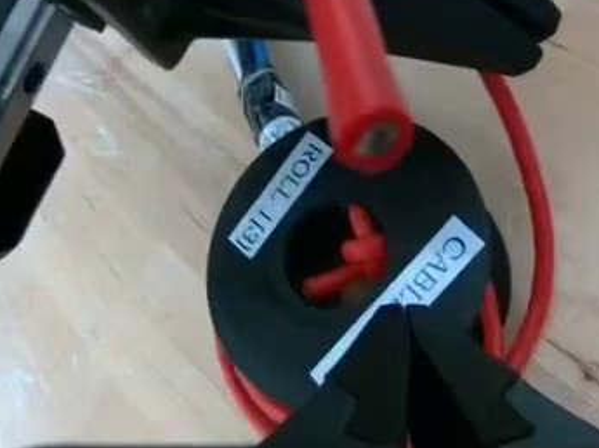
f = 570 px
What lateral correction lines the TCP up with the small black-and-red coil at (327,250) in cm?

1.8 cm to the left.

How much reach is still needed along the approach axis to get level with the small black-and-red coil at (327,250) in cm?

2.8 cm.

